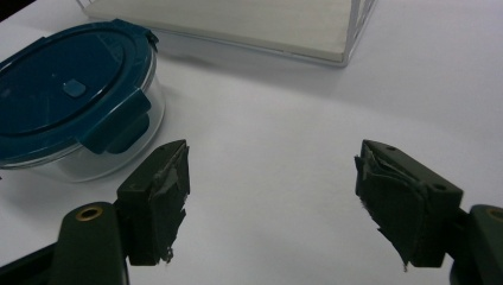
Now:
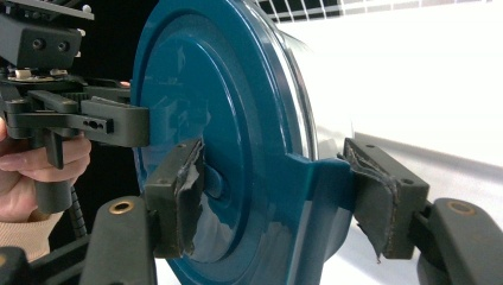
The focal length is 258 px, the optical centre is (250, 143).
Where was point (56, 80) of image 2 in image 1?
out of view
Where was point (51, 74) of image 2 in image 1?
out of view
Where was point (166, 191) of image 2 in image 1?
on the gripper
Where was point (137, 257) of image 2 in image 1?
on the gripper
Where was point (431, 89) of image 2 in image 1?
out of view
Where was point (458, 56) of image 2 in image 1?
out of view
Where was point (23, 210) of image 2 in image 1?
out of view
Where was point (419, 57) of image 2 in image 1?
out of view
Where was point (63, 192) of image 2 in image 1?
out of view
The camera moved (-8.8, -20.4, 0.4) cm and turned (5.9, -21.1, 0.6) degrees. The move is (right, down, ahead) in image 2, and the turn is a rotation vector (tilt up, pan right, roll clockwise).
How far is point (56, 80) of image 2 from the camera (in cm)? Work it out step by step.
In image 1: out of view, so can't triangulate
Depth by eye ≈ 19.1 cm
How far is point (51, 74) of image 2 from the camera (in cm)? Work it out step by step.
In image 1: out of view, so can't triangulate
Depth by eye ≈ 19.7 cm
